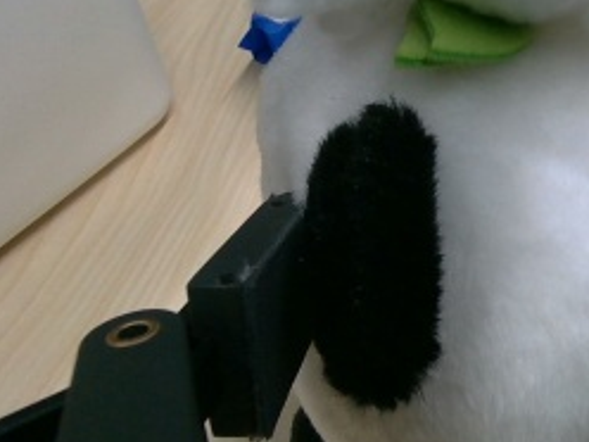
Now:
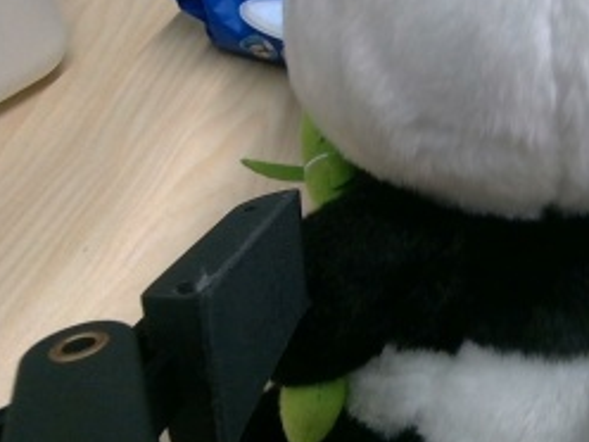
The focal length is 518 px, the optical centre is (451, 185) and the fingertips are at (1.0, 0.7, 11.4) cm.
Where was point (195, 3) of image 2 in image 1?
[266, 54]
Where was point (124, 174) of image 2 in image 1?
[221, 203]
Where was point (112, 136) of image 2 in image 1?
[210, 171]
